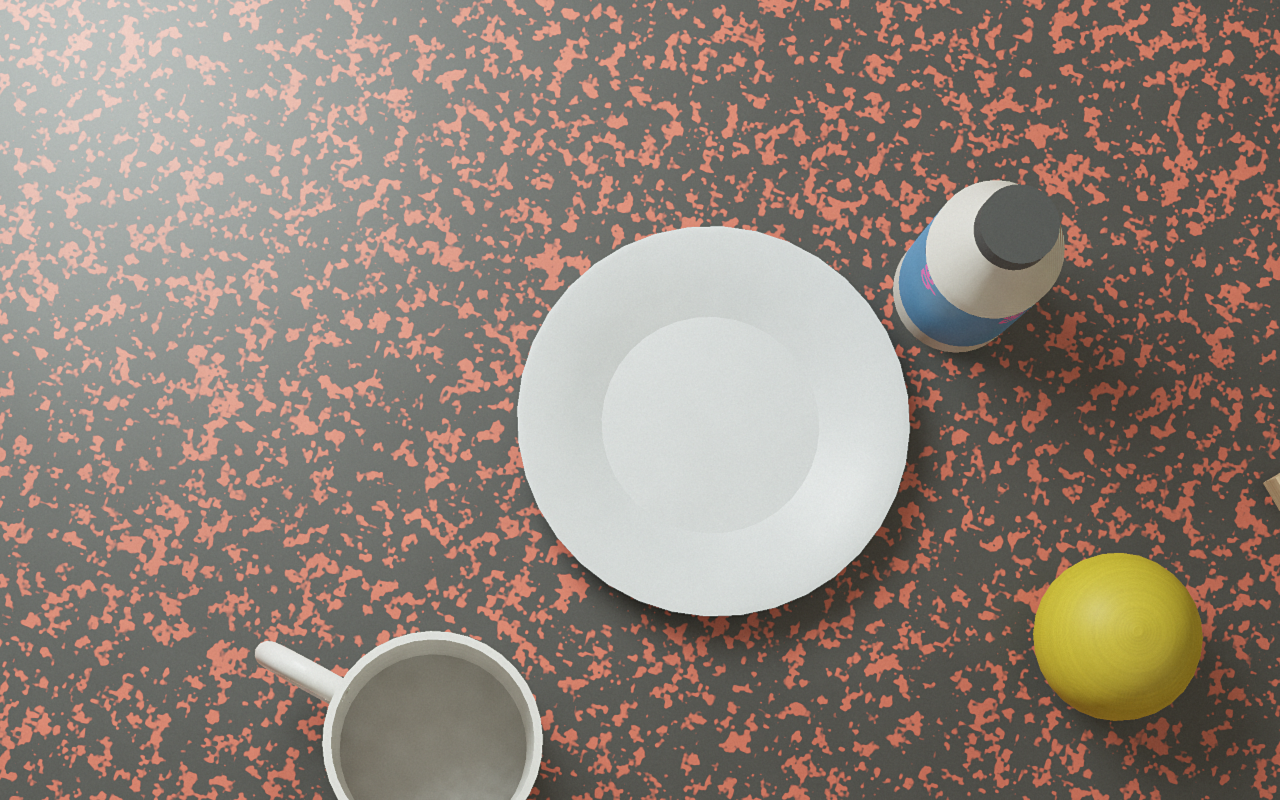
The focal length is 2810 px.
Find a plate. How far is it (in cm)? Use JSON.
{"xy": [713, 421], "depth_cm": 115.4}
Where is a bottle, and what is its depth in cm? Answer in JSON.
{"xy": [979, 265], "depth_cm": 106.0}
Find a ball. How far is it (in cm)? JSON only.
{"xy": [1117, 637], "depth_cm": 109.0}
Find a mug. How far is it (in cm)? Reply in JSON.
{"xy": [422, 720], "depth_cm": 112.7}
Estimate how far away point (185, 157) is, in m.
1.159
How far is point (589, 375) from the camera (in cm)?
114.8
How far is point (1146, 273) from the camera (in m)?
1.180
